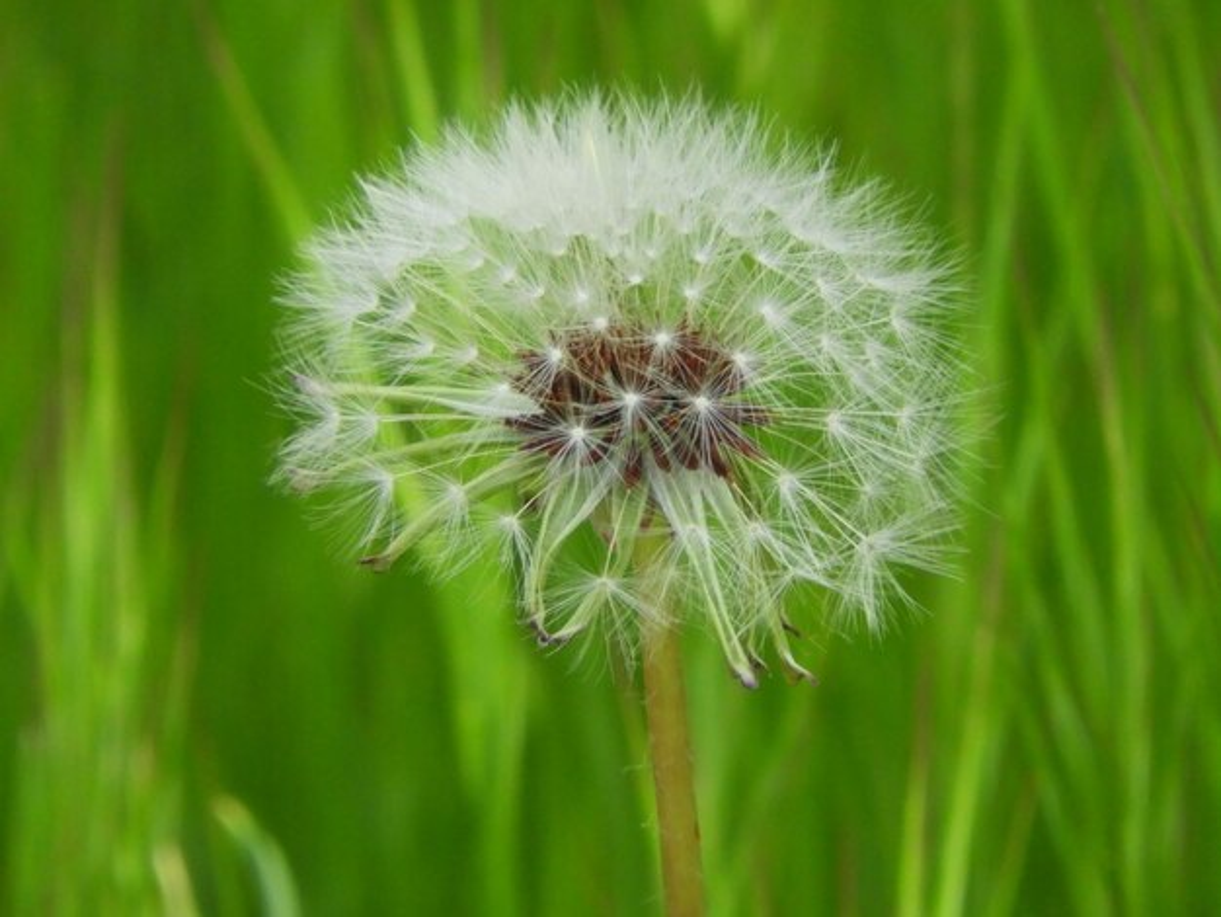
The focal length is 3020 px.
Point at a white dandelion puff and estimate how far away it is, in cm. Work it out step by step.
Location: (632, 371)
Endpoints: (287, 295), (954, 447)
Span in pixels = sqrt((954 - 287)^2 + (447 - 295)^2) = 684 px
True span ≈ 4.5 cm
Depth = focal length * true span / span in pixels = 3020 * 4.5 / 684 = 19.9 cm
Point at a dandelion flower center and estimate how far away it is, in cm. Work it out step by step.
Location: (636, 402)
Endpoints: (513, 387), (765, 416)
Span in pixels = sqrt((765 - 513)^2 + (416 - 387)^2) = 254 px
True span ≈ 1.6 cm
Depth = focal length * true span / span in pixels = 3020 * 1.6 / 254 = 19.0 cm
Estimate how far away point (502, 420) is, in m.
0.189
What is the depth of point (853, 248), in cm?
20.5
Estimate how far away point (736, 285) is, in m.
0.198
